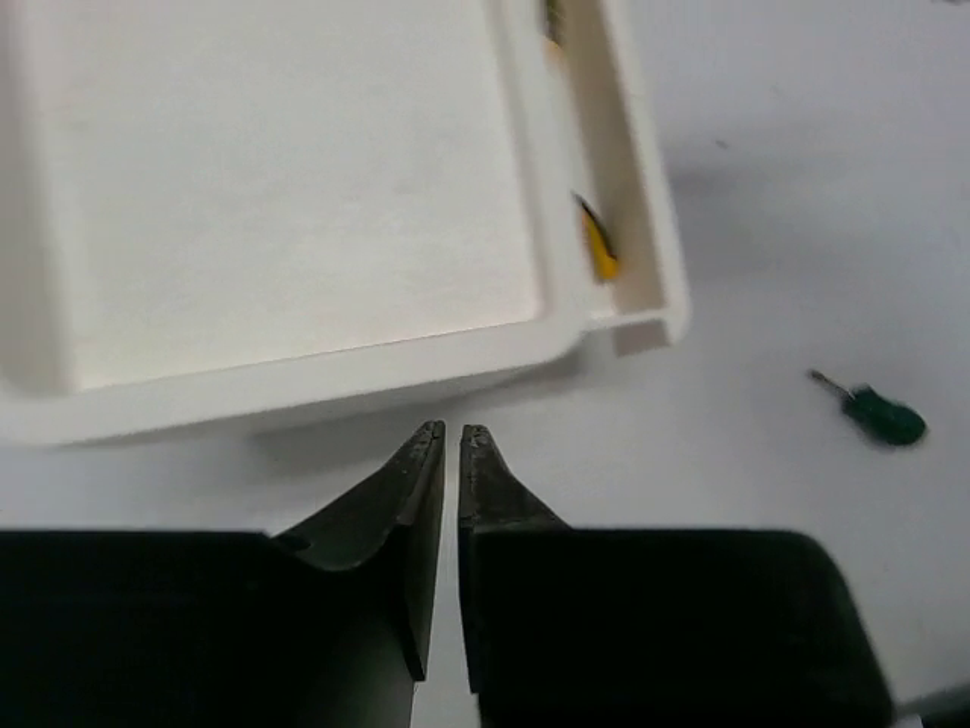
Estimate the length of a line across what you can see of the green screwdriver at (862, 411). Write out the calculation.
True size: about 3.0 cm
Endpoints: (856, 424), (874, 390)
Apparent size = sqrt((874 - 856)^2 + (424 - 390)^2) = 38 px
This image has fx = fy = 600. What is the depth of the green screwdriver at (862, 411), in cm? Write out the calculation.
Depth = focal length * true size / apparent size = 600 * 3.0 / 38 = 47.4 cm
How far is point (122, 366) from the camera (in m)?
0.19
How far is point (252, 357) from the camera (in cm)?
19.9
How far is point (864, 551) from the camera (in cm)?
48.2
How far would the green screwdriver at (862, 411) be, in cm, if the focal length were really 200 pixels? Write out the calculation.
Depth = focal length * true size / apparent size = 200 * 3.0 / 38 = 15.8 cm
